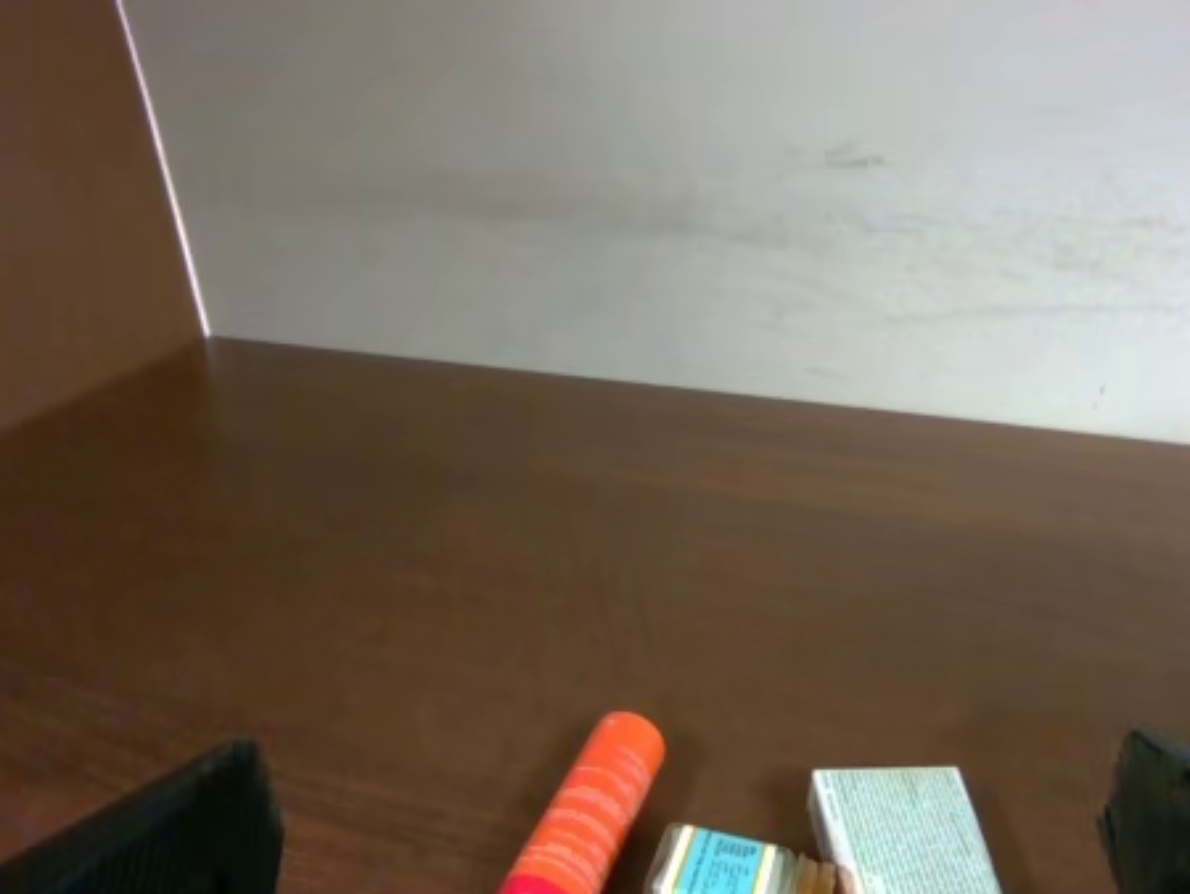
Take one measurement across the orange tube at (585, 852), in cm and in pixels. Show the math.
True size ≈ 2.5 cm
Opposite edges: (540, 825), (610, 867)
Size in pixels = √((610 − 540)² + (867 − 825)²) = 82 px
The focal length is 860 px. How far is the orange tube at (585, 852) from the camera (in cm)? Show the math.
Distance = focal length × true size / size in pixels = 860 × 2.5 / 82 = 26.2 cm
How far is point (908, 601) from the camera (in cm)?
42.4
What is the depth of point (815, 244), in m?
0.580
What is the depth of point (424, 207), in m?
0.628
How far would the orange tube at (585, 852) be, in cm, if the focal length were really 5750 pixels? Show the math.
Distance = focal length × true size / size in pixels = 5750 × 2.5 / 82 = 175.3 cm
